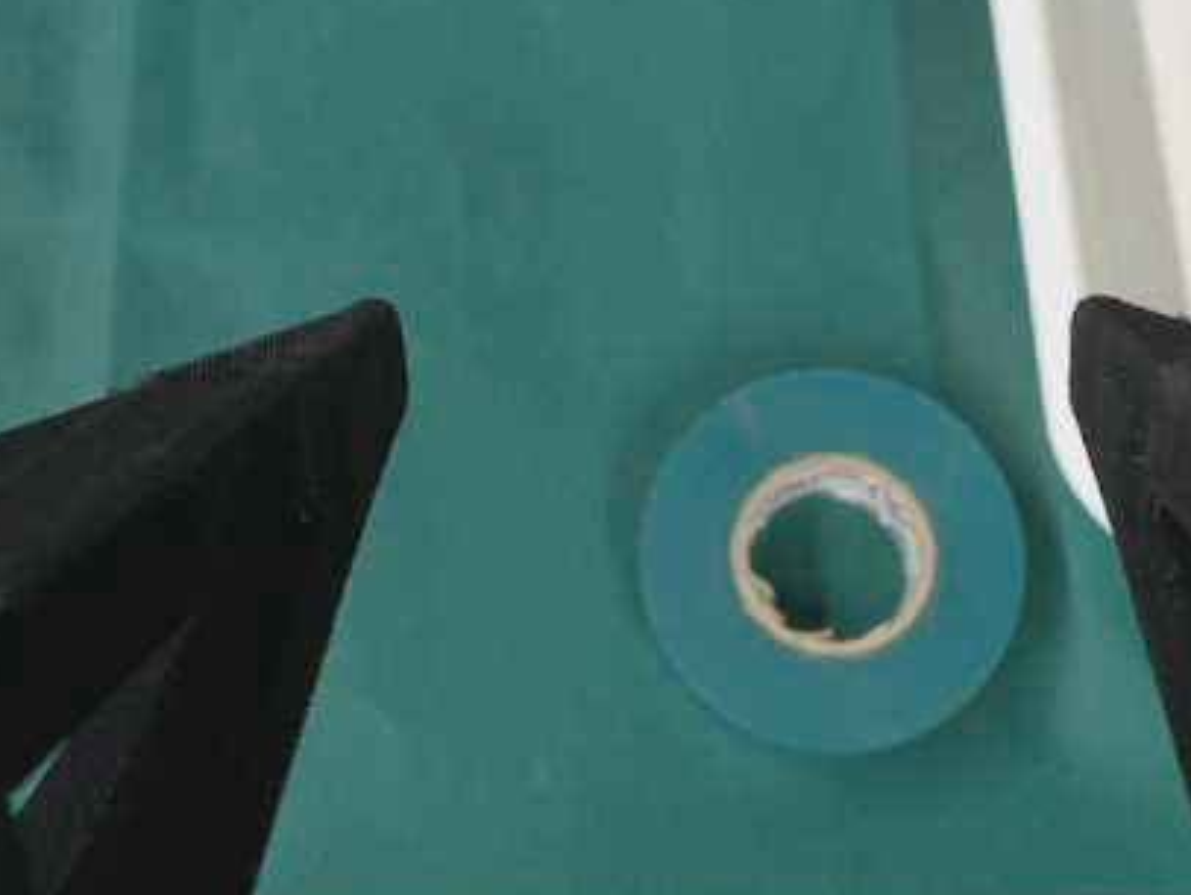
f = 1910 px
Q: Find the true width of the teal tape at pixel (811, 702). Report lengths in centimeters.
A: 6.9 centimeters.
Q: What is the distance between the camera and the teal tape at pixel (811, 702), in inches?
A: 13.2 inches.
